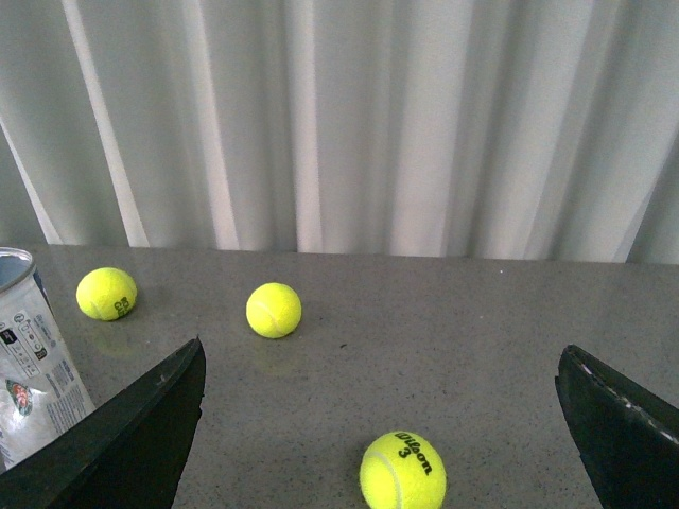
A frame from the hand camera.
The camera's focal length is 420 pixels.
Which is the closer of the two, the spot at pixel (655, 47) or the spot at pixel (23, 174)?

The spot at pixel (655, 47) is closer to the camera.

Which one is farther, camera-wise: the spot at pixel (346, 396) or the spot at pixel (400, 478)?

The spot at pixel (346, 396) is further.

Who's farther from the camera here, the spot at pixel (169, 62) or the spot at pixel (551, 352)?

That's the spot at pixel (169, 62).

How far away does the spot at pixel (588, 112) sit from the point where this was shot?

Maybe 621 mm.

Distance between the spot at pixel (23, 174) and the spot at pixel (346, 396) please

Looks like 621 mm.

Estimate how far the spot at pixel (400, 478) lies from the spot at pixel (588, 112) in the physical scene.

Somewhere around 588 mm.

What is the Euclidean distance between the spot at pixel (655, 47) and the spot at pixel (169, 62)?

Close to 670 mm.

